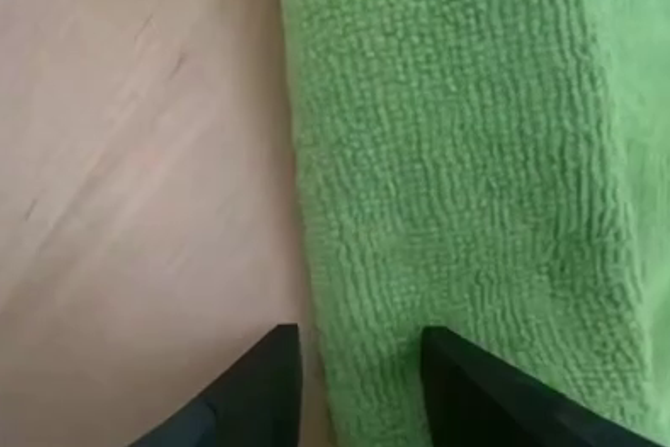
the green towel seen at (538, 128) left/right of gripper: right
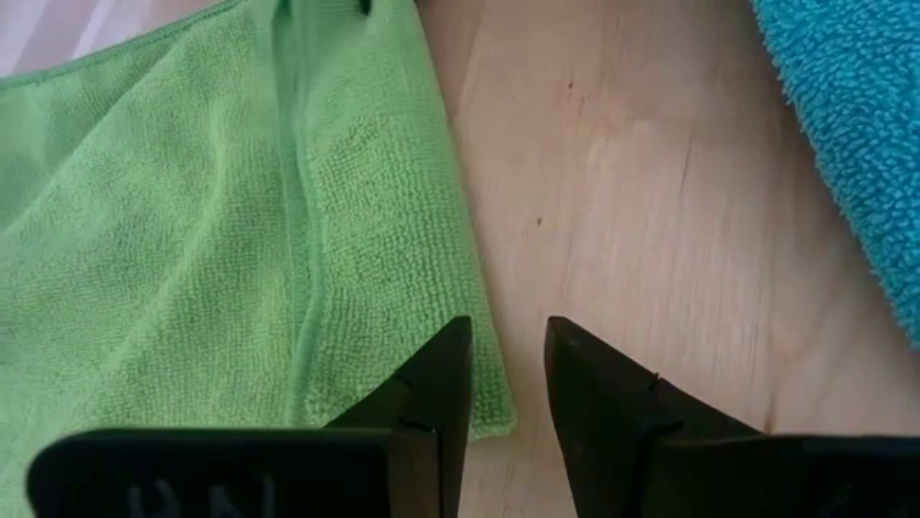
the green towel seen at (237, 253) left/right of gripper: left
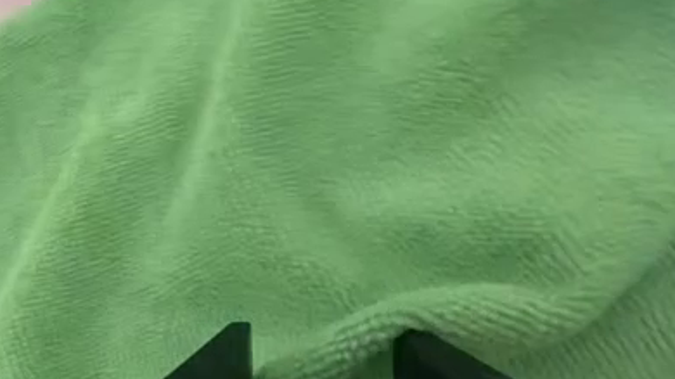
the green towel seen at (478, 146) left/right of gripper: right
